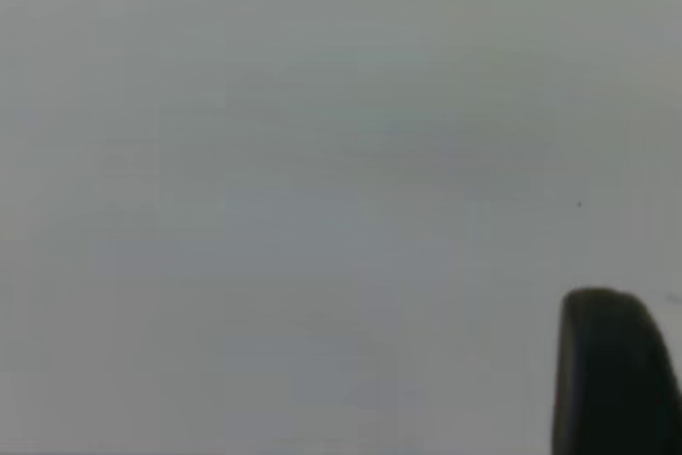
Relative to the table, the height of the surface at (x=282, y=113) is 0.0 centimetres.
